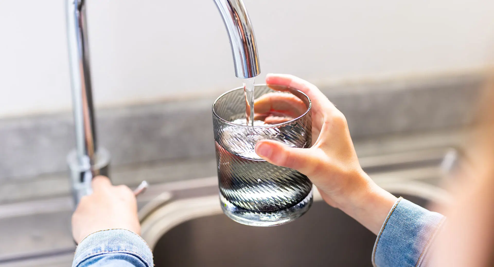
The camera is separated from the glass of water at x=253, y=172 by 458 mm.
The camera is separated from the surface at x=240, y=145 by 457 mm.
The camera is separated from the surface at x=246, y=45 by 429 mm.
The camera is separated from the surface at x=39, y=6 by 583 mm.
